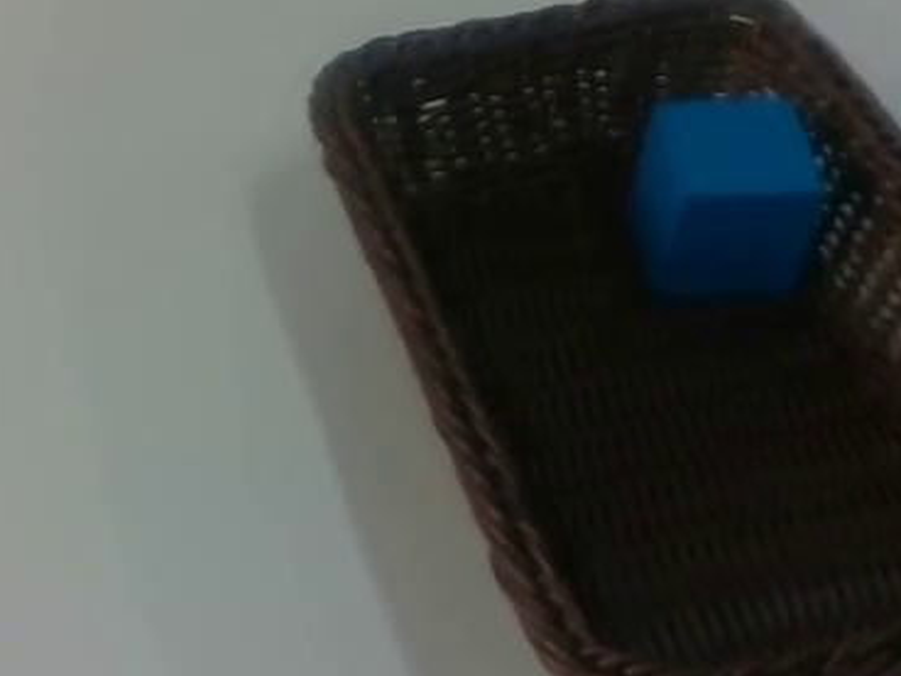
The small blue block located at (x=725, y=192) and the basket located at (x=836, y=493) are 10.5 centimeters apart.
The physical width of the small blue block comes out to 6.7 centimeters.
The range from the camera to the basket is 48.6 centimeters.
